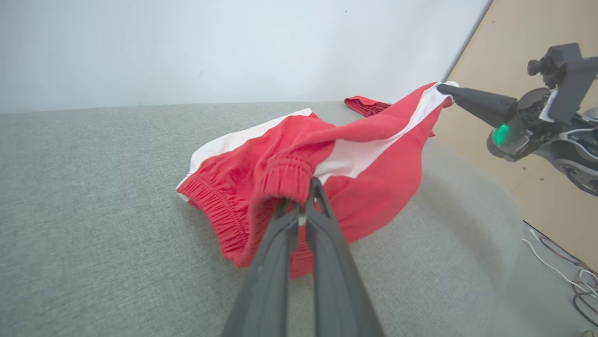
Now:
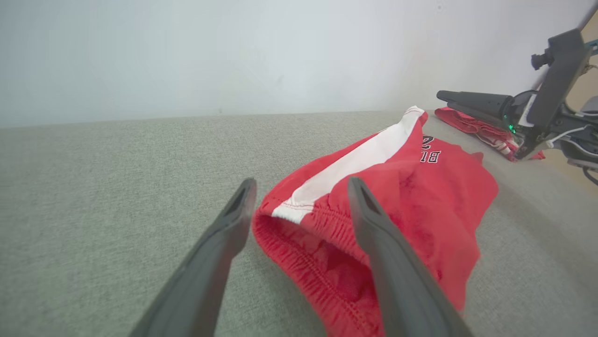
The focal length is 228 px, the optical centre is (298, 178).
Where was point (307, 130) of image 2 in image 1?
[218, 114]
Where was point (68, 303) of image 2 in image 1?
out of view
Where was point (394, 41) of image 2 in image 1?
[305, 39]
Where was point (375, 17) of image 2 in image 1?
[283, 18]
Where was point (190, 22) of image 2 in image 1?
[100, 20]
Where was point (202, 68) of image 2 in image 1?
[116, 63]
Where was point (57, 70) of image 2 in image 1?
out of view
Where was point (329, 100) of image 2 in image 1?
[252, 93]
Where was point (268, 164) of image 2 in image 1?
[172, 139]
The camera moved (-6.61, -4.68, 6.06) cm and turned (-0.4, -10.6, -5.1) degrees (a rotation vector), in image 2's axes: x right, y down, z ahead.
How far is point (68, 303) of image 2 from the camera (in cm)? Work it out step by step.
Match in image 1: out of view, so can't triangulate
Depth ≈ 11.7 cm
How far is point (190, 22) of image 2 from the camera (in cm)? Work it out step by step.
Match in image 1: (100, 20)
Lens distortion: too large to triangulate
Depth ≈ 36.0 cm
